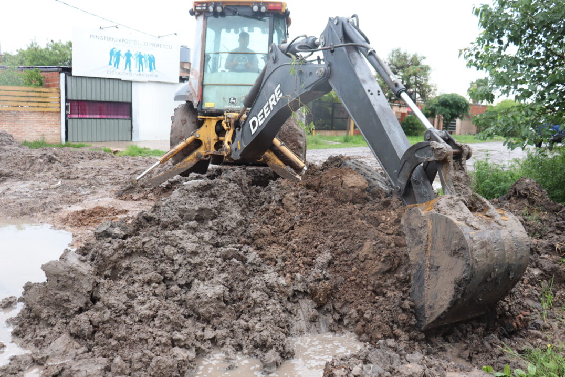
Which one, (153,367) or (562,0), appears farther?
(562,0)

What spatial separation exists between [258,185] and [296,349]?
3.65m

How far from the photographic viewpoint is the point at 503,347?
9.73ft

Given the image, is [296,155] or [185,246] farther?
[296,155]

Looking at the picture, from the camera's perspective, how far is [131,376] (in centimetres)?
270

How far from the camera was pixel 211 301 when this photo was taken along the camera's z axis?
10.9 ft

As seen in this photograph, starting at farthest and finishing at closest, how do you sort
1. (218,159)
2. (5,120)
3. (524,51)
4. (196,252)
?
(5,120)
(218,159)
(524,51)
(196,252)

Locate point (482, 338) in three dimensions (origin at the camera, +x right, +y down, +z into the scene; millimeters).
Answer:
(1275, 955, 3017)

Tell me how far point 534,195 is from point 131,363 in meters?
4.54

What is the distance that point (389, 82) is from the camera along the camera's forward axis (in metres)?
3.48

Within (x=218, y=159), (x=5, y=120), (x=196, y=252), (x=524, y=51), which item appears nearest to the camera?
(x=196, y=252)

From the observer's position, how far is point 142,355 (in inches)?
111

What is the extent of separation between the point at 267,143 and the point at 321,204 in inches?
57.9

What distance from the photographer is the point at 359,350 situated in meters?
2.93

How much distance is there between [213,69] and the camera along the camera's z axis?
22.8ft

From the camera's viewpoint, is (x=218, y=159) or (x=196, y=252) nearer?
(x=196, y=252)

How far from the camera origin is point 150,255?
3.84 meters

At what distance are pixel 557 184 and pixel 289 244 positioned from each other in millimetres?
3957

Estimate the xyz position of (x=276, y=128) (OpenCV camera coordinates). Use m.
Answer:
(-0.06, -0.66, 5.20)

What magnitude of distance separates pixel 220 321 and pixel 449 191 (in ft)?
5.74

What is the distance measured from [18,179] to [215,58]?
15.2ft

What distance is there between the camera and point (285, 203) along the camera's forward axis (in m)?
4.71

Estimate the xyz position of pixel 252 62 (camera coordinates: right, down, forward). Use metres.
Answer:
(-0.44, -1.83, 6.89)
